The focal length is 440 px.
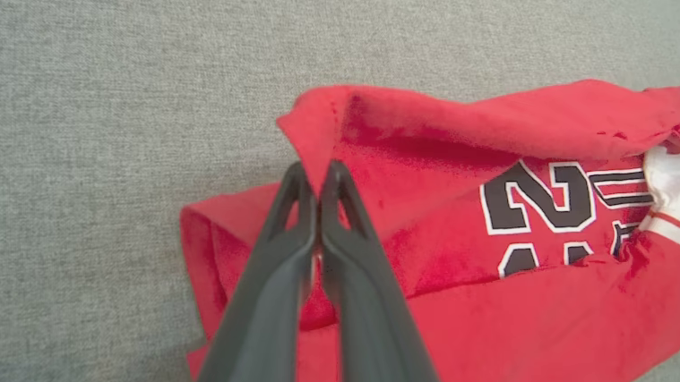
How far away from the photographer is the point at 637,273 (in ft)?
0.899

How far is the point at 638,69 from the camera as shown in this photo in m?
0.347

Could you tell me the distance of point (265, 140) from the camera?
6.96 inches

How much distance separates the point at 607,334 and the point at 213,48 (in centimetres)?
25.3

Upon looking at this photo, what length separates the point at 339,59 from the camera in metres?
0.205

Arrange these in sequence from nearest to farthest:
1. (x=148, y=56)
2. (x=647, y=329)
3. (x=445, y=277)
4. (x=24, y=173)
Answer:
1. (x=24, y=173)
2. (x=148, y=56)
3. (x=445, y=277)
4. (x=647, y=329)

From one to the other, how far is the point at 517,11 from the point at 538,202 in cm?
13.0

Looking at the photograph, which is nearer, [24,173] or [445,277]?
[24,173]

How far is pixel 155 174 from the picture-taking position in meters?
0.153

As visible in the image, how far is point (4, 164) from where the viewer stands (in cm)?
13.1

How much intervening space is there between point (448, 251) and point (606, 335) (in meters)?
0.113

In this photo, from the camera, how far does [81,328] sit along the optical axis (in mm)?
134

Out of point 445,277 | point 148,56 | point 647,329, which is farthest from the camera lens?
point 647,329

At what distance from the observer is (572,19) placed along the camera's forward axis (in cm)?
31.7

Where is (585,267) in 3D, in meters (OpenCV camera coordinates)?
(0.136, 0.042, 0.255)

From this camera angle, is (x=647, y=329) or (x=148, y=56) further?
(x=647, y=329)

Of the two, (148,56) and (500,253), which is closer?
(148,56)

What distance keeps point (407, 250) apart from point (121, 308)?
115 mm

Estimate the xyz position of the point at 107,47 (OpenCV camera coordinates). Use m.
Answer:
(-0.088, -0.054, 0.154)

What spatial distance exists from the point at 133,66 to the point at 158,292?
0.276ft

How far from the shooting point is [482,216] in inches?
8.94

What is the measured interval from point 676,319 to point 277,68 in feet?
0.919

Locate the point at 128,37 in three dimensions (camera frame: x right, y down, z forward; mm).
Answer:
(-82, -60, 158)
